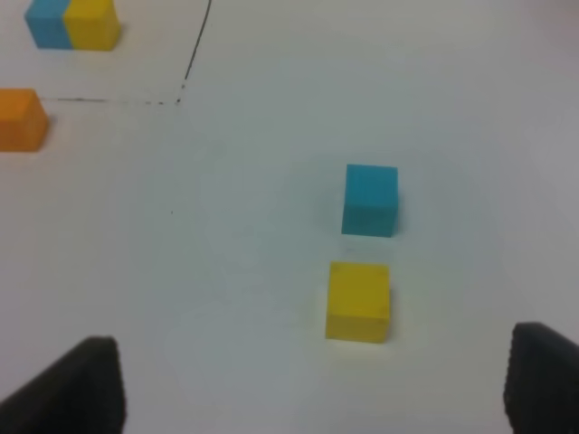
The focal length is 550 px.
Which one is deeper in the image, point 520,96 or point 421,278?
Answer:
point 520,96
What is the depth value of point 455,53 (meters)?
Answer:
0.600 m
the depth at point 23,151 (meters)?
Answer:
0.512 m
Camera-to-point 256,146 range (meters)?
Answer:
0.515 m
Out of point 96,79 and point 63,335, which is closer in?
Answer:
point 63,335
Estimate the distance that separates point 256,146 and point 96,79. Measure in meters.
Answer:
0.196 m
